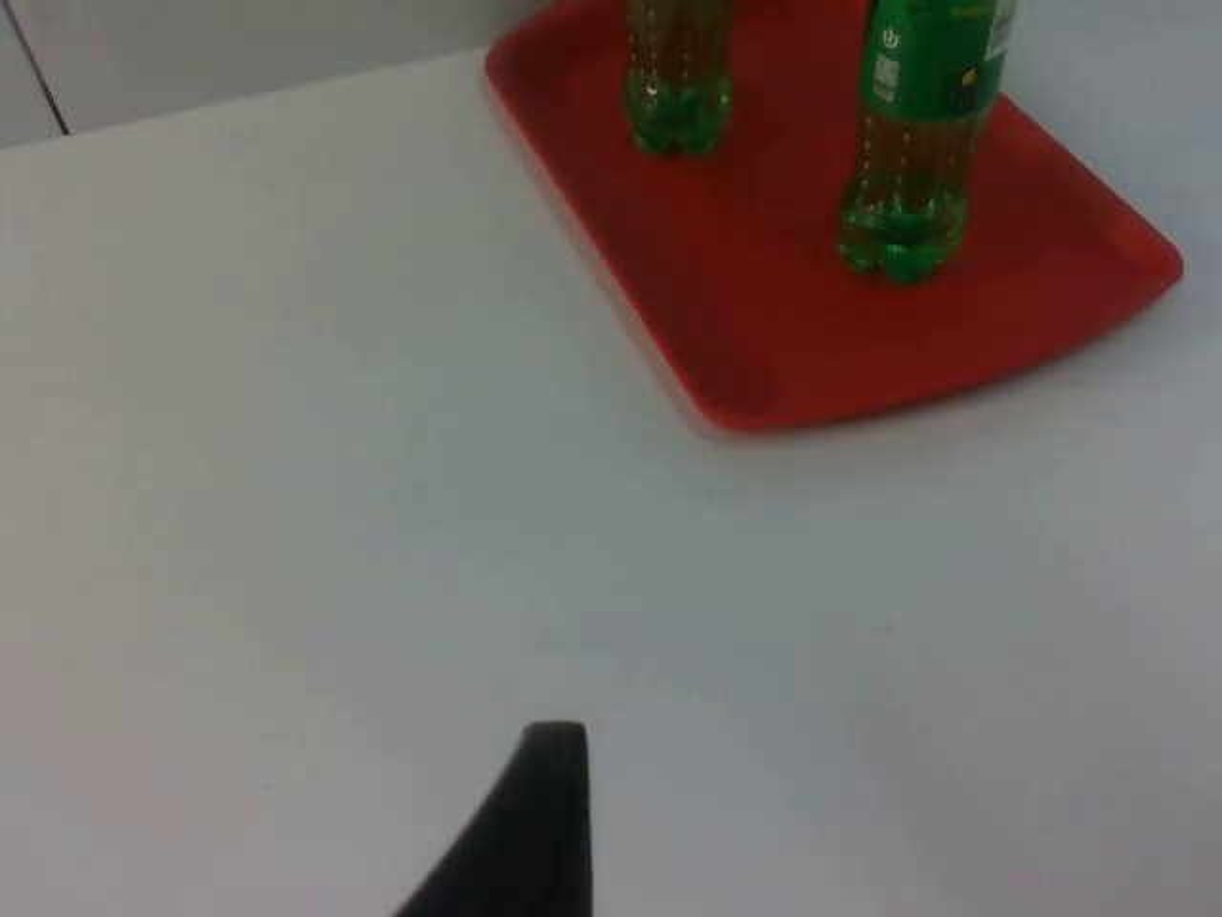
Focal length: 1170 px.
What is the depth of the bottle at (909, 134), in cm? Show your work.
Physical span ≈ 5.3 cm
Edge pixels: (857, 127), (976, 144)
Span in the image = √((976 − 857)² + (144 − 127)²) = 120 px
Distance from the camera = focal length × physical span / span in the image = 1170 × 5.3 / 120 = 51.7 cm
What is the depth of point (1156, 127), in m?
0.66
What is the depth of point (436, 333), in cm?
56.4
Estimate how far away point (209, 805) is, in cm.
41.2
